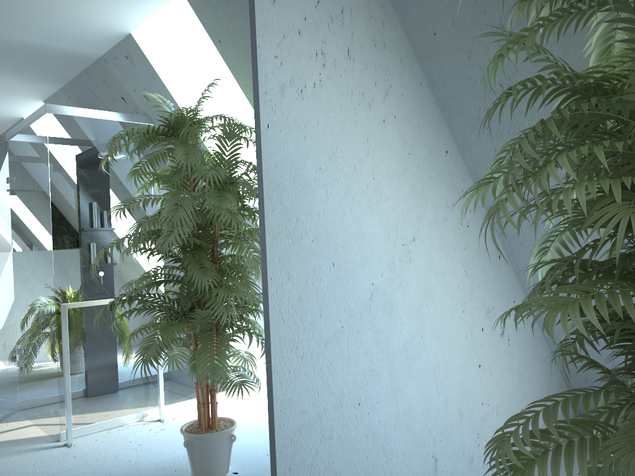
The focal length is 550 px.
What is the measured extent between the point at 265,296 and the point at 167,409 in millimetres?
448

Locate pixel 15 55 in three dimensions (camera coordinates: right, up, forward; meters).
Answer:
(-0.72, 0.43, 1.30)

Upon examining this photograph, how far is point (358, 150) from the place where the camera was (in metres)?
2.04

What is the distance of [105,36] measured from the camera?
1.45 m

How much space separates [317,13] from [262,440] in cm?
145

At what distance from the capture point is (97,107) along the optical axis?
1426 millimetres

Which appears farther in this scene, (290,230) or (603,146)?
(290,230)

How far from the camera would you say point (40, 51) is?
1.34 m

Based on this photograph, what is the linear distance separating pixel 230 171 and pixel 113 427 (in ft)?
2.58

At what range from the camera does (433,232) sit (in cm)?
232

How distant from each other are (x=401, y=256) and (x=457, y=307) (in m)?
0.44

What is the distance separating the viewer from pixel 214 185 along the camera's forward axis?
1.65 meters

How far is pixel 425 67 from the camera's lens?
2297 millimetres

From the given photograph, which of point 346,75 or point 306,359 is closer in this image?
point 306,359

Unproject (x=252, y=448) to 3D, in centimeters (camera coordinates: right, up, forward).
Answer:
(-20, -65, 170)

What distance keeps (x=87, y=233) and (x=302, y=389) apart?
854 mm

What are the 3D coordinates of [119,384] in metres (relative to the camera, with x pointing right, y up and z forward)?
(-0.52, -0.38, 1.44)

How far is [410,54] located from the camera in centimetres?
227

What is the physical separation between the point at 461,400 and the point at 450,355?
22 centimetres

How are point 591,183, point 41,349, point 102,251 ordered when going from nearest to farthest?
point 591,183 < point 41,349 < point 102,251

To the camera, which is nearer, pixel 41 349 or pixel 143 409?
pixel 41 349

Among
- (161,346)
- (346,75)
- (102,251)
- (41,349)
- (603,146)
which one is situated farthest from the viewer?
(346,75)

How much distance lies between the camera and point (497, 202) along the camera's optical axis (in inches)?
48.4
